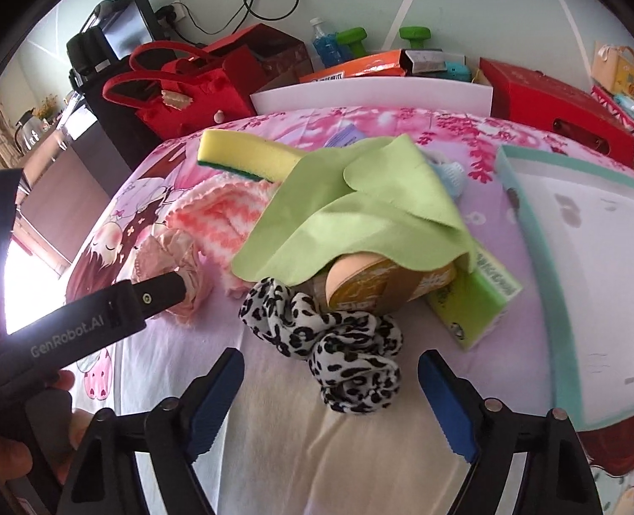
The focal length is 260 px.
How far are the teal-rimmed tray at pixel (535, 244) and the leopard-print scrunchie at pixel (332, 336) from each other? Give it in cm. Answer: Close to 15.2 centimetres.
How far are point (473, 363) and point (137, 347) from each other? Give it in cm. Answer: Close to 24.8 centimetres.
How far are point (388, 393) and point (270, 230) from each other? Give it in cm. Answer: Close to 11.8 centimetres.
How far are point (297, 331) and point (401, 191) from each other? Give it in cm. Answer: Close to 9.8 centimetres.
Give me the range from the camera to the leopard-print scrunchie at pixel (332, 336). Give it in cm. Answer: I'd say 9.2 centimetres.
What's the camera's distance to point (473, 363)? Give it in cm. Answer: Maybe 11.3 centimetres.
